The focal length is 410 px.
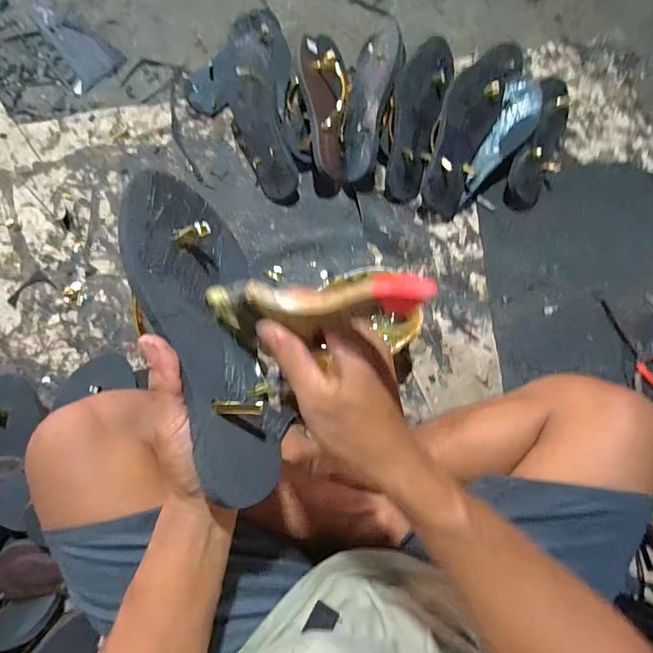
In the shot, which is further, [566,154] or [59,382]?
[566,154]

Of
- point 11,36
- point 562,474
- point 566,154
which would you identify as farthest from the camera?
point 11,36

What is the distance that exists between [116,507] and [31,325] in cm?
44.0

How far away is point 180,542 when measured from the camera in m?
0.289

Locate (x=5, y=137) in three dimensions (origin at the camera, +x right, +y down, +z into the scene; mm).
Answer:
(-564, -332, 717)

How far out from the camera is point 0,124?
721mm

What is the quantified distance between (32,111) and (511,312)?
0.904 metres

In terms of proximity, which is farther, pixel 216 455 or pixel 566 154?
pixel 566 154

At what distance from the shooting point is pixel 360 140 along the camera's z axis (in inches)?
25.74

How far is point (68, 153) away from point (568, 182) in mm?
866

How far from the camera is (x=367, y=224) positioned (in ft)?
2.209

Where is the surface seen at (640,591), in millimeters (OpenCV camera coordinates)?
(418, 352, 542)

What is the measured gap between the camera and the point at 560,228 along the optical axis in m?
0.672

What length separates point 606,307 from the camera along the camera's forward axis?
628 millimetres

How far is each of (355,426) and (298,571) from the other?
0.222 m

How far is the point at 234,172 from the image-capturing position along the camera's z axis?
0.713m

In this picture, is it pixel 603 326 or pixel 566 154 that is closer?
pixel 603 326

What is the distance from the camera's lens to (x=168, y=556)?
0.946ft

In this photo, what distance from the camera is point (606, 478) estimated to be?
394mm

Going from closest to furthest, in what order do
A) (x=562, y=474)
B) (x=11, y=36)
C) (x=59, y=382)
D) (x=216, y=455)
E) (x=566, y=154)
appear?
(x=216, y=455)
(x=562, y=474)
(x=59, y=382)
(x=566, y=154)
(x=11, y=36)

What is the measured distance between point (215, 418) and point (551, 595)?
24.2 cm

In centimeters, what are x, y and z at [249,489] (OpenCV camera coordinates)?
(-5.3, 11.3, 28.3)

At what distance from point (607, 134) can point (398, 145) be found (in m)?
0.387
